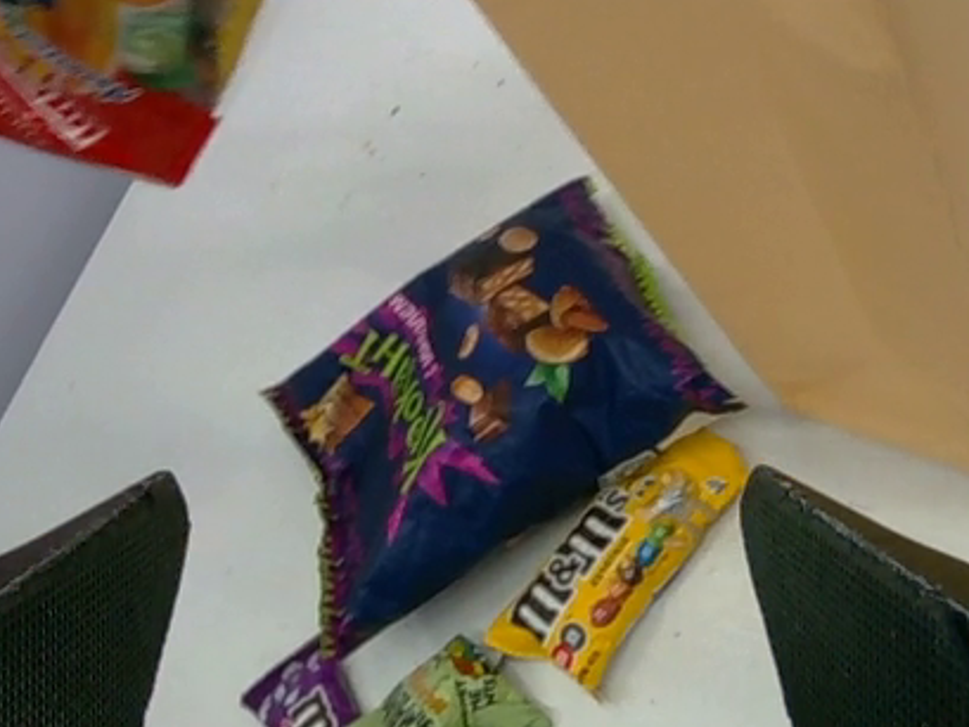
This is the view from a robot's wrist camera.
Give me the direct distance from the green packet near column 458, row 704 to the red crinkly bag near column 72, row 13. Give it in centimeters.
30.4
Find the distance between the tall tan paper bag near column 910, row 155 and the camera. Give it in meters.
0.204
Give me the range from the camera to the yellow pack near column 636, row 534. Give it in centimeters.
41.3
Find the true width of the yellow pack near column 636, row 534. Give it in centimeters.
4.8
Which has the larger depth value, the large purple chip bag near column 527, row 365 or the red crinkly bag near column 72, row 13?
large purple chip bag
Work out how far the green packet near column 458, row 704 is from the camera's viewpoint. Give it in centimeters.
40.2
